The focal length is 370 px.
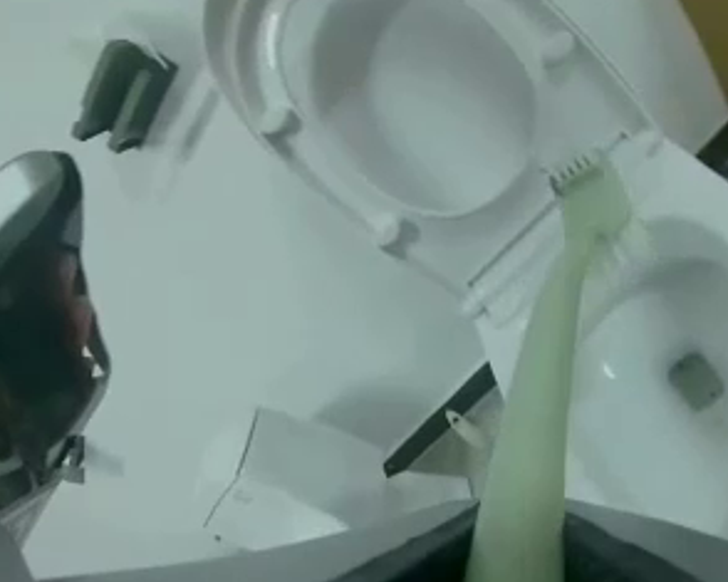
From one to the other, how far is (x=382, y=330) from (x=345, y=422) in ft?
1.132

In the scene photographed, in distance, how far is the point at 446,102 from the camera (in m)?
0.449

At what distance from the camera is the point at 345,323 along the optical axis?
0.878 meters

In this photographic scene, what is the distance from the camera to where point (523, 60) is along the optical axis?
1.163 feet

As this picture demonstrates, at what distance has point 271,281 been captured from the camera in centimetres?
83.5

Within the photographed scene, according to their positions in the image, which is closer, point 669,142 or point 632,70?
point 669,142

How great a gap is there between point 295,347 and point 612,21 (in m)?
0.976

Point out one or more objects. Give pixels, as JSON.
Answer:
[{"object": "toilet brush", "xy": [526, 432]}]

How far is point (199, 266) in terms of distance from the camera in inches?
32.73

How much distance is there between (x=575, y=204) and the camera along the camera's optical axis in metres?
0.214

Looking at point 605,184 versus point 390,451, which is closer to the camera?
point 605,184

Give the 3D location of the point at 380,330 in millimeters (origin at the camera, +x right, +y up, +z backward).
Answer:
(35, -91, -883)

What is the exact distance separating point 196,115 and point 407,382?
2.439ft

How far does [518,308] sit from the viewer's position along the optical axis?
459 millimetres

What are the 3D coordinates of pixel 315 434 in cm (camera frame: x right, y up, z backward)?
(-11.2, -29.5, -79.1)

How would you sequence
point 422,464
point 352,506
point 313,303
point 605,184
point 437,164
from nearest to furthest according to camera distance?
point 605,184
point 437,164
point 352,506
point 313,303
point 422,464

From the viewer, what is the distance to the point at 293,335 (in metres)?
0.908

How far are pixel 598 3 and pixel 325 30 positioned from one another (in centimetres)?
50.9
